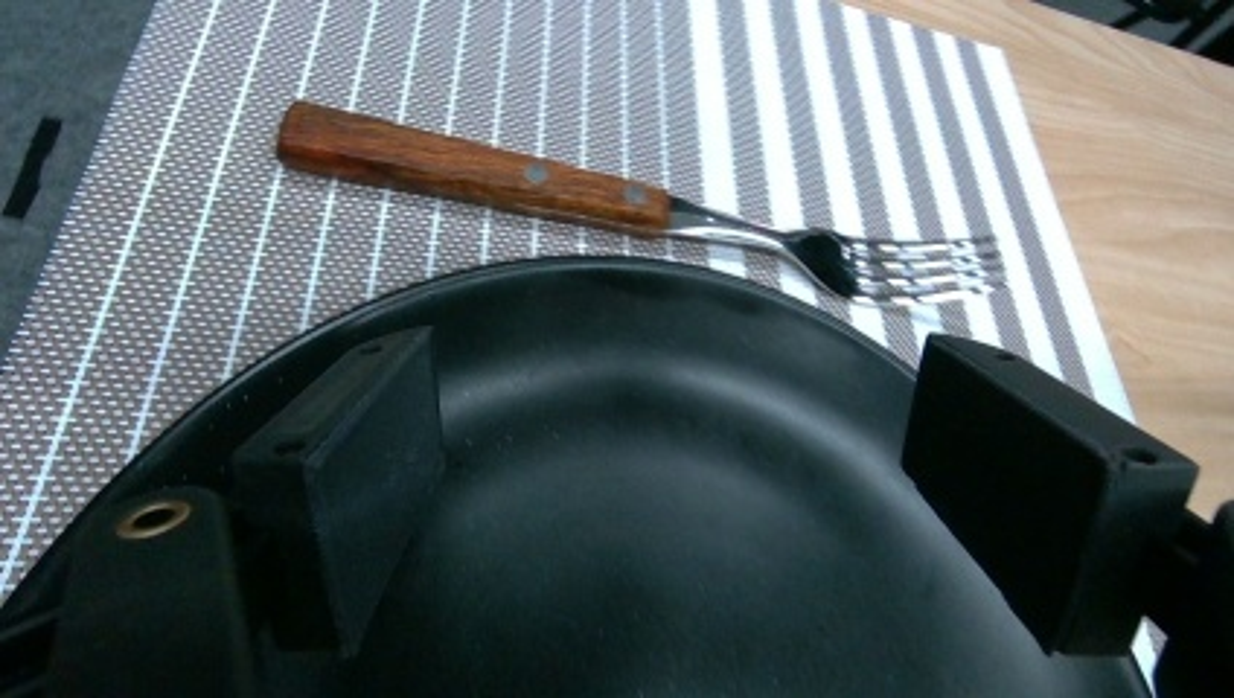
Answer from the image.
- Between the placemat and the black plate, which is further from where the shot was taken?
= placemat
- How broad is the brown wooden handle, in cm?
= 1.6
- Roughly how long would you say the brown wooden handle is, in cm?
= 9.7
